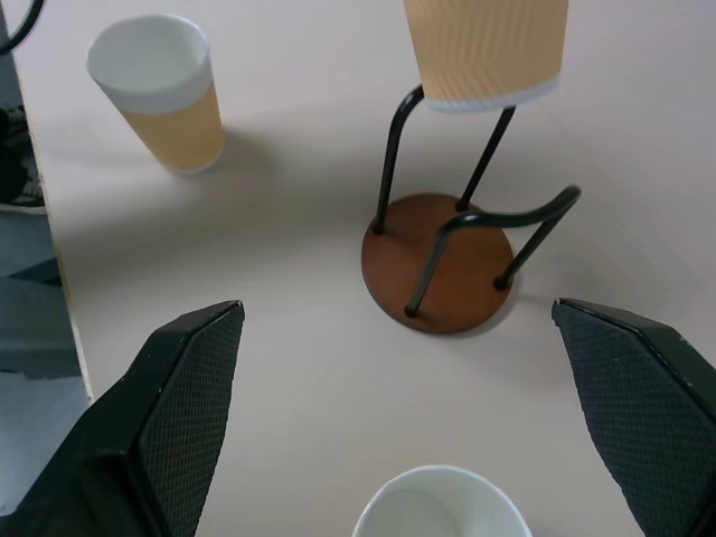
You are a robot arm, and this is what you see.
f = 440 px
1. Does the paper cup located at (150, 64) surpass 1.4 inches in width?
yes
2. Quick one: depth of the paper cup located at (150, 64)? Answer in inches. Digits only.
11.4
